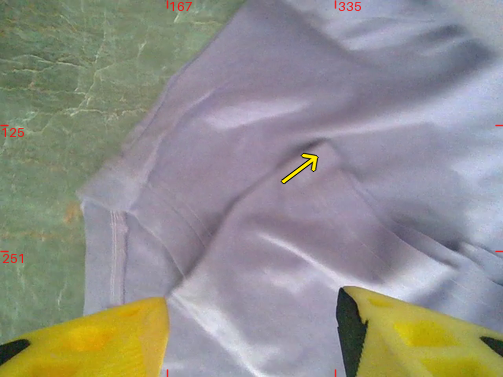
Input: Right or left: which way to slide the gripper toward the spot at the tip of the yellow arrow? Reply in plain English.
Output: Right for the spot at the tip of the yellow arrow.
